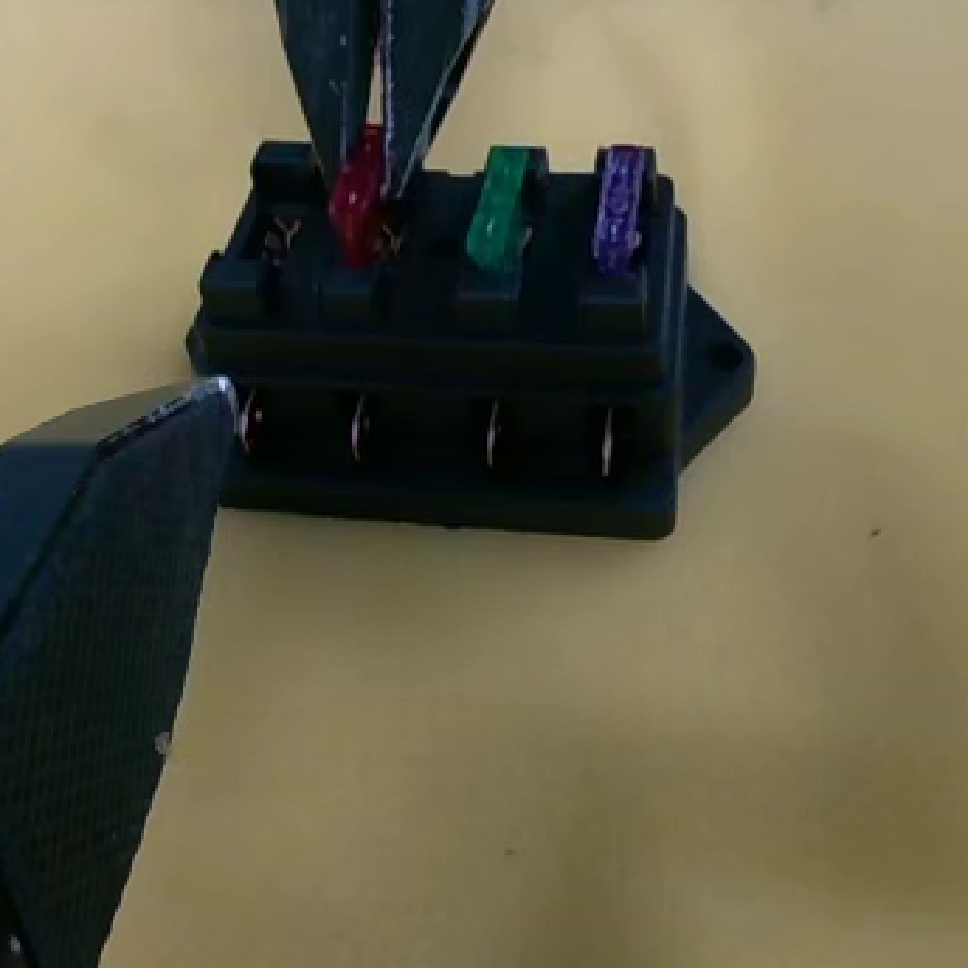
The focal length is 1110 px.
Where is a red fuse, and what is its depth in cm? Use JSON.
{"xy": [355, 206], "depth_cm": 13.7}
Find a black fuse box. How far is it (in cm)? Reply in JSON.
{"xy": [420, 389], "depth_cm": 14.0}
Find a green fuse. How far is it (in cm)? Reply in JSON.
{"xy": [499, 226], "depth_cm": 13.4}
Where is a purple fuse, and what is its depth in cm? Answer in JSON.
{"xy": [626, 164], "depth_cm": 13.6}
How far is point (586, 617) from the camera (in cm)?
14.0
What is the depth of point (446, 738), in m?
0.13
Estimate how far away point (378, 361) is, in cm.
13.8
